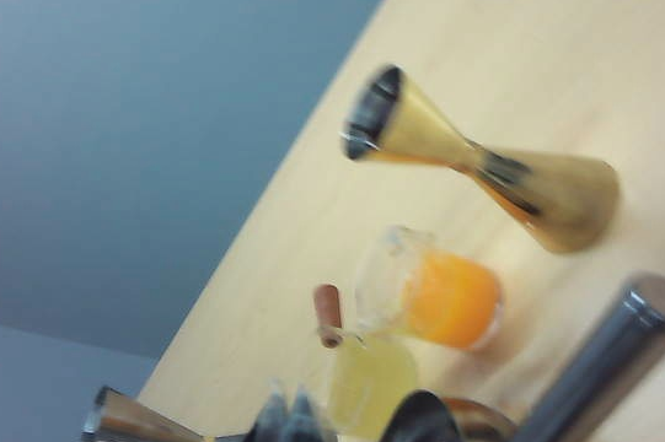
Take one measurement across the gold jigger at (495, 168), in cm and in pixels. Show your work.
Physical span ≈ 13.0 cm
Edges: (357, 105), (609, 221)
Span in the image = √((609 - 357)² + (221 - 105)²) = 277 px
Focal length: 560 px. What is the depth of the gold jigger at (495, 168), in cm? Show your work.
Distance = focal length × physical span / span in the image = 560 × 13.0 / 277 = 26.3 cm
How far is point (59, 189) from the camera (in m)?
2.04
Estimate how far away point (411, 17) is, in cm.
54.7
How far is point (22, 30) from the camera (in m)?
1.56
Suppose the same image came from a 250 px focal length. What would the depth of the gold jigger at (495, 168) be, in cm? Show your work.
Distance = focal length × physical span / span in the image = 250 × 13.0 / 277 = 11.7 cm
